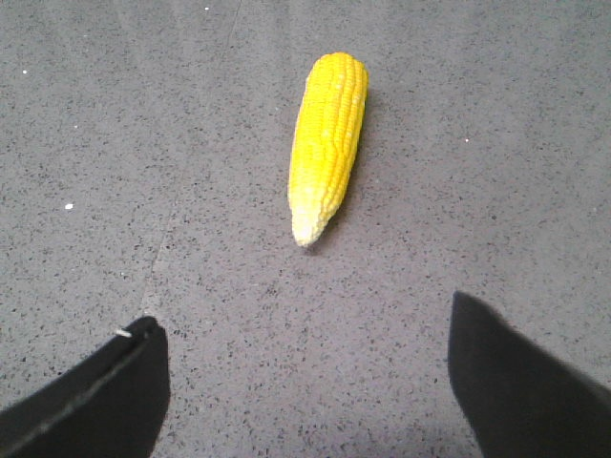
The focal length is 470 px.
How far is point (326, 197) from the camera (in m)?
0.317
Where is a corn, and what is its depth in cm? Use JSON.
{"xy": [329, 119], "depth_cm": 34.5}
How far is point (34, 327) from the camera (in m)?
0.299
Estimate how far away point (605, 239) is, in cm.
32.7
